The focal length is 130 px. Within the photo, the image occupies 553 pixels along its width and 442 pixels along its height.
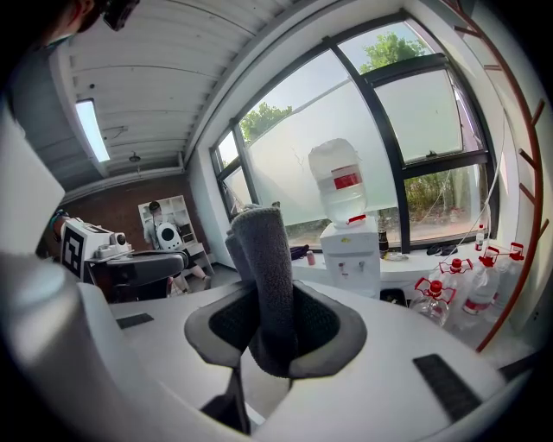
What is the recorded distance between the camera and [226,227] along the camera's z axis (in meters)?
2.545

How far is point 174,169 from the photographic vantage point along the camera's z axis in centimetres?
247.7

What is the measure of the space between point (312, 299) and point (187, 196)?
11.931 ft

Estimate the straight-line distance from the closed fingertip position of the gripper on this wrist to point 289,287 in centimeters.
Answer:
2.2

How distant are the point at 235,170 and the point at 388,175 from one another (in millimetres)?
2126

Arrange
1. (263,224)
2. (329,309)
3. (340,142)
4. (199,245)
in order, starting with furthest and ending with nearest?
(199,245)
(340,142)
(263,224)
(329,309)

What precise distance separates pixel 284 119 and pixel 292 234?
1.463 meters

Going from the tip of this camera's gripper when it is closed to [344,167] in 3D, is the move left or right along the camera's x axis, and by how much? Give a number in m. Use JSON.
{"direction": "right", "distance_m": 0.336}

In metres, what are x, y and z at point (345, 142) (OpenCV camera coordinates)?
(0.345, -0.383, 0.568)

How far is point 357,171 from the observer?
0.587m

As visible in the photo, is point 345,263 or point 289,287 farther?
point 345,263

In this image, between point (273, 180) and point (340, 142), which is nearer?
point (340, 142)

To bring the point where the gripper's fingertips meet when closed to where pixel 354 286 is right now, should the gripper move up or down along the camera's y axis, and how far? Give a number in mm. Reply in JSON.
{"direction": "down", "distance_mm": 365}

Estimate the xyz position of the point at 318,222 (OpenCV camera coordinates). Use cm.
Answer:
(48.1, 4.9, 149.0)

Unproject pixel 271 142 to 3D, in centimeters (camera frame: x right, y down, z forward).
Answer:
(-7.0, -95.3, 152.2)

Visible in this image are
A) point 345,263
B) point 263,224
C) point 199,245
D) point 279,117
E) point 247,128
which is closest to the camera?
point 263,224

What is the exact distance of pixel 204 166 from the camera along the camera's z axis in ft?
7.476

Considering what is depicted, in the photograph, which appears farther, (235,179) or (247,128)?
(235,179)

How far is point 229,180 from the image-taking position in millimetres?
2401

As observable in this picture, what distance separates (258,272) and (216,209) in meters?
2.624

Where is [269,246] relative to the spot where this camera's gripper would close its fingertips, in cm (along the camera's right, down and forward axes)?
(0.1, -3.3, -1.7)

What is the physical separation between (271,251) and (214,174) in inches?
110.30

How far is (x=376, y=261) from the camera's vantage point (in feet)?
1.840

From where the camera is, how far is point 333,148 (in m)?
0.581

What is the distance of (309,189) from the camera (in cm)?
141.6

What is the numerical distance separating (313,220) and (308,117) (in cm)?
113.2

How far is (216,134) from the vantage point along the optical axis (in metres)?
2.008
